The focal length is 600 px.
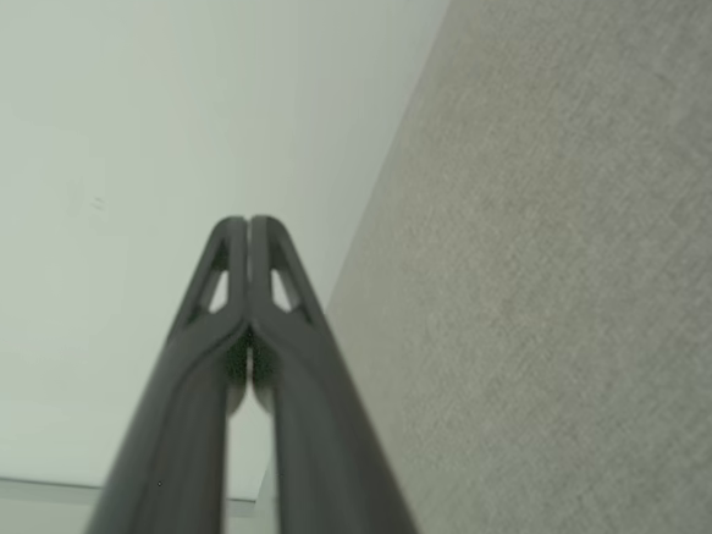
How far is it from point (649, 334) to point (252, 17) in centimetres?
48.6

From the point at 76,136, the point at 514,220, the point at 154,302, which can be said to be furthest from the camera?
the point at 154,302

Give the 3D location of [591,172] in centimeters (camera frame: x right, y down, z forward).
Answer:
(8.2, -3.5, 22.8)

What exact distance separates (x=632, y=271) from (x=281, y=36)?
0.47m

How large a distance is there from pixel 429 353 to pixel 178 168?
43.4 cm

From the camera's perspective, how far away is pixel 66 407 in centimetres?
82.8

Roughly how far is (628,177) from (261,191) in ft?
1.73

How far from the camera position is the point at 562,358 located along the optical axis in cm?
23.2

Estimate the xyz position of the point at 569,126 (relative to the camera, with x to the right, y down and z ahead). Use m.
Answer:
(0.080, -0.055, 0.242)

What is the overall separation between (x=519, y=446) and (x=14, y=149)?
593mm

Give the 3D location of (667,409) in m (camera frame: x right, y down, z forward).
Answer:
(0.087, 0.040, 0.192)

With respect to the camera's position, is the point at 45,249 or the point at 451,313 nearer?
the point at 451,313

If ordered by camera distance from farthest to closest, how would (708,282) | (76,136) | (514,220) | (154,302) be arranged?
(154,302), (76,136), (514,220), (708,282)

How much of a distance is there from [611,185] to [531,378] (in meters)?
0.08

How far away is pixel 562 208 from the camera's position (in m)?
0.24

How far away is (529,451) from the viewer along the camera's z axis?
0.24 metres

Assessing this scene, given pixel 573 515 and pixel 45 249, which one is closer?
pixel 573 515

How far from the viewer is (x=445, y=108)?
352mm

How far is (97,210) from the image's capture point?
668 millimetres

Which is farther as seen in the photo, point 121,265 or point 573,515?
point 121,265

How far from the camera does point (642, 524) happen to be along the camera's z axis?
0.20 meters

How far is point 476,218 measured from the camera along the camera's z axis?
29.9 cm

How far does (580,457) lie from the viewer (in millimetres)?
219
